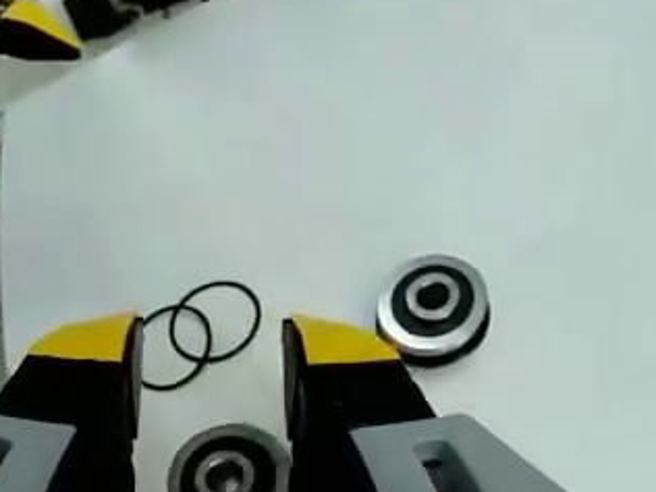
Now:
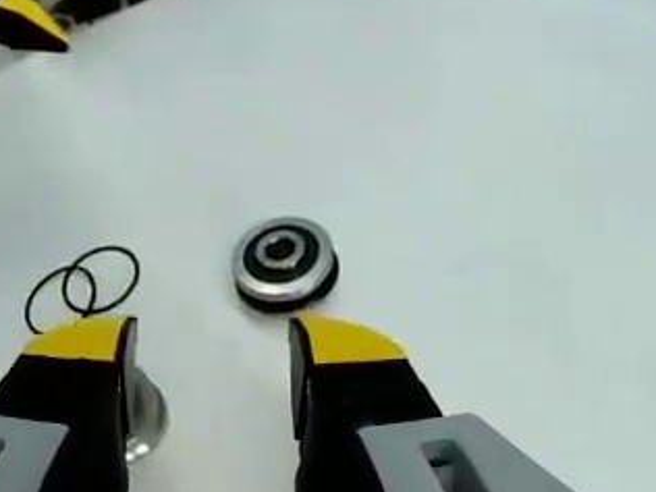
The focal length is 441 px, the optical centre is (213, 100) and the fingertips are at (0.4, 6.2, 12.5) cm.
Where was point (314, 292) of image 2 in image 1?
[463, 346]
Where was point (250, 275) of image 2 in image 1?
[399, 326]
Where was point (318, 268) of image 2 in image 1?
[472, 319]
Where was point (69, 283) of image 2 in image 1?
[177, 325]
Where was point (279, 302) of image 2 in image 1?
[426, 356]
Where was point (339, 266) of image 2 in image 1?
[490, 313]
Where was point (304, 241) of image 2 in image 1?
[458, 288]
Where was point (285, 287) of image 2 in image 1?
[437, 341]
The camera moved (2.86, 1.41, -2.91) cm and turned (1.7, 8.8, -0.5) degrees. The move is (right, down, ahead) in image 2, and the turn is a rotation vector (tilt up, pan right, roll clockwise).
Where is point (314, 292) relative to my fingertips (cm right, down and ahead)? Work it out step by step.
Match in image 1: (463, 346)
Lens distortion: too large to triangulate
Depth ≈ 15.3 cm
Right of the camera ≈ 3.8 cm
Down from the camera ≈ 7.3 cm
Offset = (right, down, depth) - fingertips = (3.8, 7.3, 15.3) - (0.4, 6.2, 12.5) = (3.4, 1.1, 2.8) cm
Between the fingers? no
